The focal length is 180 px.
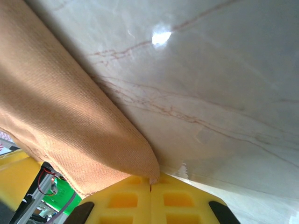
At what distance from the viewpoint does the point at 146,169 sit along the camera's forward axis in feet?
0.266

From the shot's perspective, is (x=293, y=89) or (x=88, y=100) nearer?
(x=293, y=89)

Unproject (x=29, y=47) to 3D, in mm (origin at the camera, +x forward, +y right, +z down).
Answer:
(60, -39, -22)

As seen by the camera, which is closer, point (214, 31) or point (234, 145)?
point (214, 31)

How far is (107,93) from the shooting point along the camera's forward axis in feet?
0.225

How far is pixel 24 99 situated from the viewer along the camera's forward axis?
7.6 cm

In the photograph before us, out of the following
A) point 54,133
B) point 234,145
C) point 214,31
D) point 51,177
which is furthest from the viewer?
point 51,177

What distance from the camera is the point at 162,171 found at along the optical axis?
0.099 metres

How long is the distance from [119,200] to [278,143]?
0.057 metres

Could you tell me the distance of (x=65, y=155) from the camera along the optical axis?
97 millimetres

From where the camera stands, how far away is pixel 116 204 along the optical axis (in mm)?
70

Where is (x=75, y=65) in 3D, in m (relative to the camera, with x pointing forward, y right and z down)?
(0.064, -0.025, -0.016)

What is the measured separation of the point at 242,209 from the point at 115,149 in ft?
0.241

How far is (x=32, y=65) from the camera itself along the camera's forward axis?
0.211 ft

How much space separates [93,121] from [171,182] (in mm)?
41

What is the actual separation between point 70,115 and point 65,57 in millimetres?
24

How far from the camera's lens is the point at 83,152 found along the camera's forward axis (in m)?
0.084
